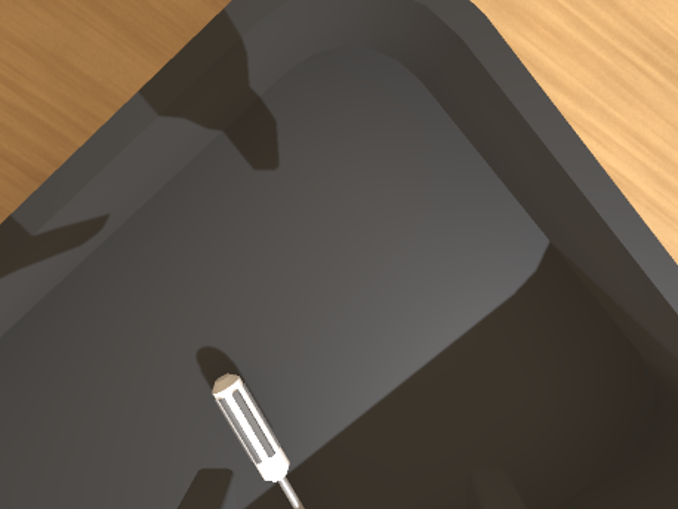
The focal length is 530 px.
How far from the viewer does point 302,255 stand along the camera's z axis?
17.6cm

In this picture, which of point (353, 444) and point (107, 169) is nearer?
point (107, 169)

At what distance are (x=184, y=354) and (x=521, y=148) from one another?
128mm

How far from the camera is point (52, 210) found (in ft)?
0.38

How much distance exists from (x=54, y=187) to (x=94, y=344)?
85 millimetres

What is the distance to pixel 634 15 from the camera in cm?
16.5

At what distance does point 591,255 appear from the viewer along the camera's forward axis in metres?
0.14

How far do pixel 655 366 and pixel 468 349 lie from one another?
0.06 metres

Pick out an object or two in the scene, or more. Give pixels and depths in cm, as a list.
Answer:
- bin (342, 295): 17.8 cm
- screwdriver (258, 438): 17.7 cm

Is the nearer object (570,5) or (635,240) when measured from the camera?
(635,240)

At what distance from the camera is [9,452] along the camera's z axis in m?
0.19

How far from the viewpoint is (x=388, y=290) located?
7.00 inches

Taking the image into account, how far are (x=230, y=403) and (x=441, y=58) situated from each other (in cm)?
12.3

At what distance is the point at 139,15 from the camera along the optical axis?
0.546 ft

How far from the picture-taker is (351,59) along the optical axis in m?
0.17

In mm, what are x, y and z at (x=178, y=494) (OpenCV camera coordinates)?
(-59, 88, 192)

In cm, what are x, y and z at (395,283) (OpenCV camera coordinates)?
(1.9, 1.0, 17.7)

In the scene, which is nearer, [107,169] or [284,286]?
[107,169]
